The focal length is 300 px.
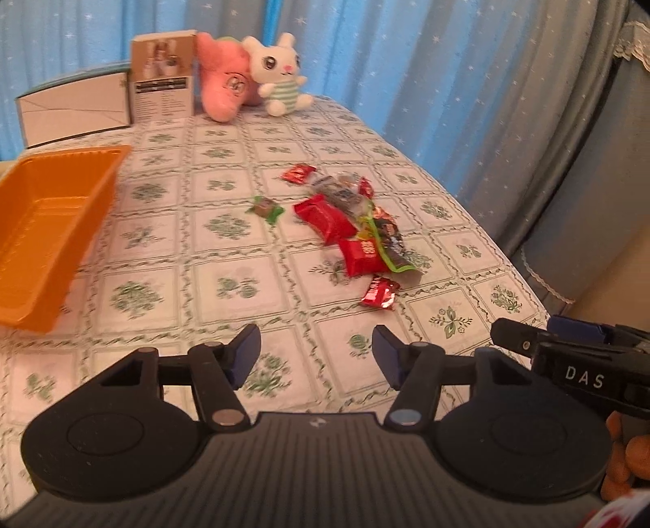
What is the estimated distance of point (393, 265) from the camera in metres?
0.29

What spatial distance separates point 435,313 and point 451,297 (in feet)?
0.12

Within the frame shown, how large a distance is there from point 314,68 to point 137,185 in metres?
0.60

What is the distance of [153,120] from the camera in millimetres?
515

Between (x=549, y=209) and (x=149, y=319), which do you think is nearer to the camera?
(x=149, y=319)

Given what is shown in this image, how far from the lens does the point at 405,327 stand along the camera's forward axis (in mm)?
277

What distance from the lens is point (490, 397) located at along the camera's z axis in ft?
0.20

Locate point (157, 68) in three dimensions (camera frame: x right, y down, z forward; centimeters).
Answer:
(-31.0, -36.4, 44.4)

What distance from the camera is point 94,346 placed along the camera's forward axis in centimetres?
20.1

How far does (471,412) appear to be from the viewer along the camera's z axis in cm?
5.6

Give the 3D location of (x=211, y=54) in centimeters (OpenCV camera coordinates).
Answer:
(-21.2, -40.4, 48.1)

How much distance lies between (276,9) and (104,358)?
0.81m

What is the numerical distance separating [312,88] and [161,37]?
46.4 centimetres

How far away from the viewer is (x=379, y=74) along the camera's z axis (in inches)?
30.93

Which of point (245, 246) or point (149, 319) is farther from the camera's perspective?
point (245, 246)

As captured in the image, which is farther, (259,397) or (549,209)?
(549,209)

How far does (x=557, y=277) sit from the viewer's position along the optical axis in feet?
3.09
